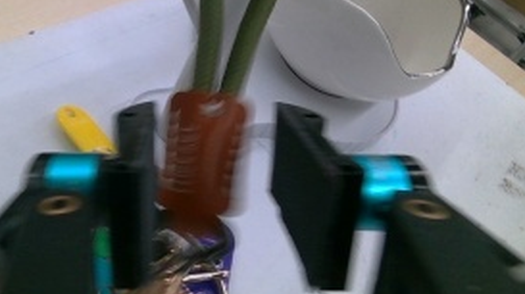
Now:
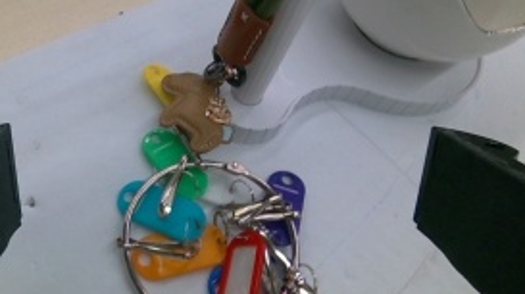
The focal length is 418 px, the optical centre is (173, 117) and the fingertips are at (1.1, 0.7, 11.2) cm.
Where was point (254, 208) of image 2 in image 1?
[180, 266]
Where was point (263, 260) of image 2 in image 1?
out of view
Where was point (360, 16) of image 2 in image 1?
[288, 49]
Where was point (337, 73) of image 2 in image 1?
[265, 109]
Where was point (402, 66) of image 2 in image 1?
[328, 103]
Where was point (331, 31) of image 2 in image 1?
[259, 63]
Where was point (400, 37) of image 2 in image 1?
[327, 74]
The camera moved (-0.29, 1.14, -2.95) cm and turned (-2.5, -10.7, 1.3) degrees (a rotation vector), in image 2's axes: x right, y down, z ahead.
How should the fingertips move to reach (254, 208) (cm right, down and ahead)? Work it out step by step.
In image 1: (180, 266)
Lens distortion: small
Corrected for the turn = (180, 266) rotated by (2.5, 10.7, -1.3) degrees = (262, 248)
Shift in y = 248 - 208 = 40 px
Pixels from centre = 248 - 117 = 131 px
Depth = (focal length * move down - pixels from centre * move ahead) / shift = (418 * 1.14 - 131 * (-2.95)) / 40 = (476.52 - (-386.45)) / 40 = 862.97 / 40 = 21.6 cm
Right of the camera = (x - centre x) * depth / focal length = (254 - 173) * 21.6 / 418 = 4.2 cm
Down from the camera = (y - centre y) * depth / focal length = (208 - 117) * 21.6 / 418 = 4.7 cm
From the fingertips = (right, down, depth) - fingertips = (4.2, 4.7, 21.6) - (1.1, 0.7, 11.2) = (3.1, 4.0, 10.4) cm
Would closing now pinch that exact spot? no
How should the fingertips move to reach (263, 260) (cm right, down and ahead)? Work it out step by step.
In image 1: out of view, so can't triangulate
Depth ~ 19.4 cm
Right of the camera = (x - centre x) * depth / focal length = (263 - 173) * 19.4 / 418 = 4.2 cm
Down from the camera = (y - centre y) * depth / focal length = (260 - 117) * 19.4 / 418 = 6.6 cm
From the fingertips = (right, down, depth) - fingertips = (4.2, 6.6, 19.4) - (1.1, 0.7, 11.2) = (3.1, 5.9, 8.2) cm
Would closing now pinch that exact spot? no
